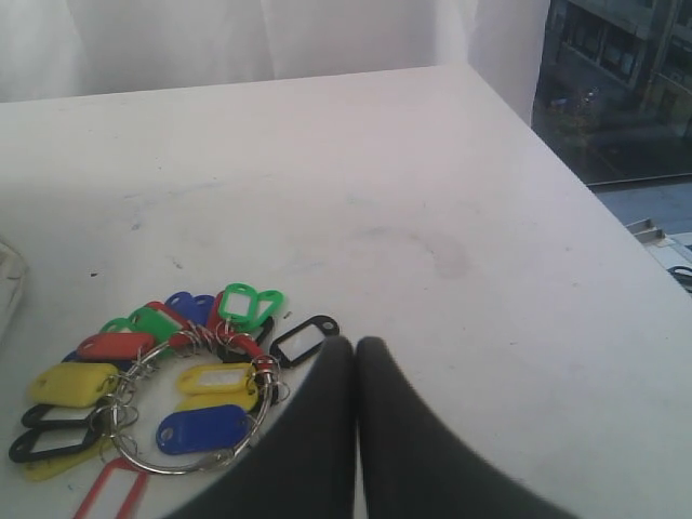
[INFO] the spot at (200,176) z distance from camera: 51.1 centimetres.
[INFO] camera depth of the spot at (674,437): 27.3 centimetres.
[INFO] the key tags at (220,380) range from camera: 30.6 centimetres.
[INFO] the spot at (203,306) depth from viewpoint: 35.7 centimetres.
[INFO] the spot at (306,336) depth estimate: 33.9 centimetres.
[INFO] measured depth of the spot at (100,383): 30.3 centimetres.
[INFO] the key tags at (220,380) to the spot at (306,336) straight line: 6.0 centimetres.
